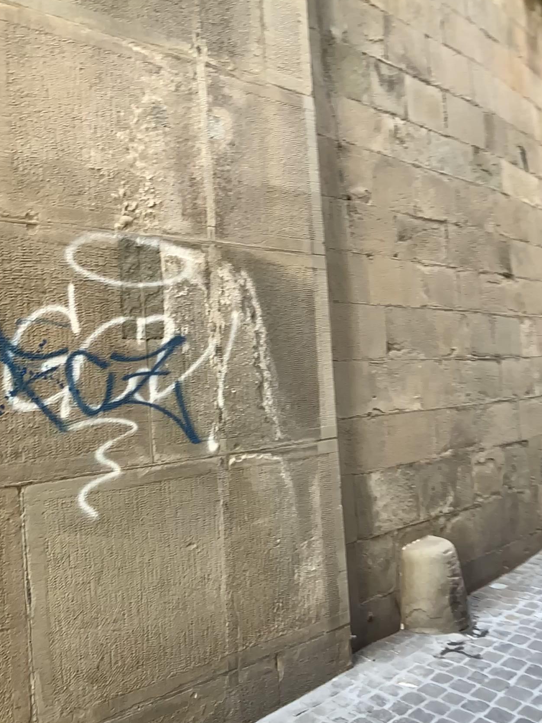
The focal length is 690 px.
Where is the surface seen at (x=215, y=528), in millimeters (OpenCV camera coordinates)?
(-230, 694, 2866)

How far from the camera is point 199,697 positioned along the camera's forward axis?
9.07 ft

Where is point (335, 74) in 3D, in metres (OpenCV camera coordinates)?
(0.34, -1.52, 3.71)

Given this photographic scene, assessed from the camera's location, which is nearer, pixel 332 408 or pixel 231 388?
pixel 231 388

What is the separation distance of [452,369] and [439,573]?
129cm

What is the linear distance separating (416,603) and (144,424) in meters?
1.96

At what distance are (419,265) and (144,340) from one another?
2082 mm

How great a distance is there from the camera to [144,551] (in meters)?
2.64

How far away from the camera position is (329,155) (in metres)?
3.63

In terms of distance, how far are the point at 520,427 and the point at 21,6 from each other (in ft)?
13.2

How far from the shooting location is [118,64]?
2675 mm

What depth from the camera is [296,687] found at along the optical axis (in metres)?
3.09

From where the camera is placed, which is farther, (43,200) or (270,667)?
(270,667)

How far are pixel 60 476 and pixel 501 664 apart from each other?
2.27 m

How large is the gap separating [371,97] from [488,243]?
145 cm

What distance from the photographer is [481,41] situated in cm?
491

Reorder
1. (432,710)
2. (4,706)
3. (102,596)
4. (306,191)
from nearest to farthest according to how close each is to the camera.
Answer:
(4,706), (102,596), (432,710), (306,191)

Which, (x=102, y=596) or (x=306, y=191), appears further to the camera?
(x=306, y=191)

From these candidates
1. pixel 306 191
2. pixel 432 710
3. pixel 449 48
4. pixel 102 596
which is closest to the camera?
pixel 102 596

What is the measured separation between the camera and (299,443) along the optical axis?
3.21 meters

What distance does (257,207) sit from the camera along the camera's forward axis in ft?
10.2

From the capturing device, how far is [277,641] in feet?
10.0

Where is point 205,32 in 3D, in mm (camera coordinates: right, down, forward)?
(-274, -1388, 2964)
